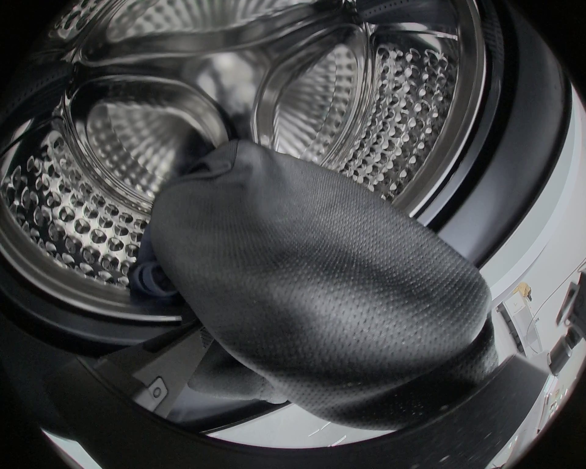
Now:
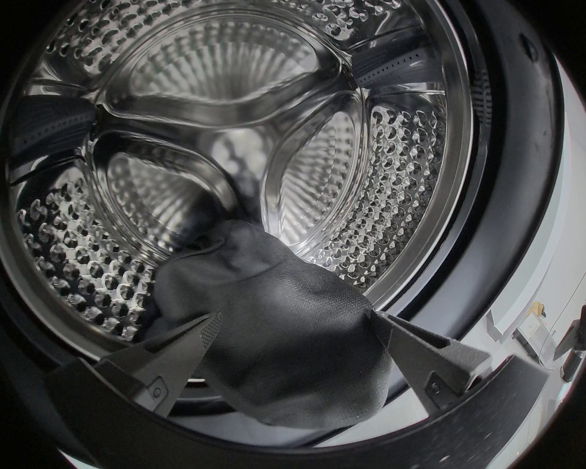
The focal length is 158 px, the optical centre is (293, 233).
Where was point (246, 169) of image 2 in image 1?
[235, 99]
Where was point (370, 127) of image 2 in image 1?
[374, 63]
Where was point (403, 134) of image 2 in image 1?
[410, 72]
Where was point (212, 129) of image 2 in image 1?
[197, 56]
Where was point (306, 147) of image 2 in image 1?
[302, 81]
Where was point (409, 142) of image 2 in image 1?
[417, 81]
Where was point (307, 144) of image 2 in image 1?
[303, 77]
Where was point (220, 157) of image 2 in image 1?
[207, 87]
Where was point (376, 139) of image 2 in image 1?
[380, 77]
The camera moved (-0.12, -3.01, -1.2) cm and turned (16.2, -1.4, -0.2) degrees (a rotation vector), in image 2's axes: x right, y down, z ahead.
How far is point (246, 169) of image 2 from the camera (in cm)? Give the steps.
In image 1: (235, 99)
Lens distortion: too large to triangulate
Depth by eye ≈ 22.2 cm
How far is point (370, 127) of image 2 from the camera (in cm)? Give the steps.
In image 1: (374, 63)
Lens distortion: too large to triangulate
Depth by eye ≈ 25.6 cm
